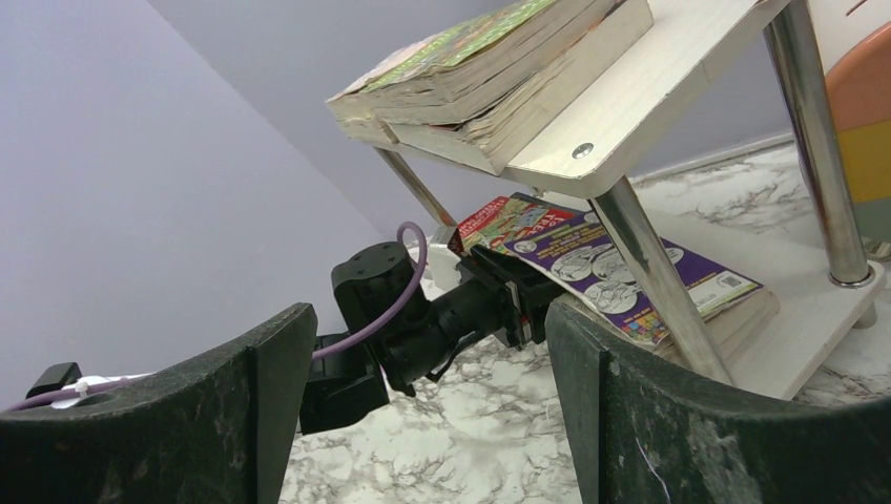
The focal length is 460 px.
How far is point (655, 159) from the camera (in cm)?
74.7
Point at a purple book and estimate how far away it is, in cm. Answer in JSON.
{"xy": [571, 251], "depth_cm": 47.4}
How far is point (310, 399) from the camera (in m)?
0.37
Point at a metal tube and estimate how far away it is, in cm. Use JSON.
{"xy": [617, 207], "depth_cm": 24.9}
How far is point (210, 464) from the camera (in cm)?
8.1
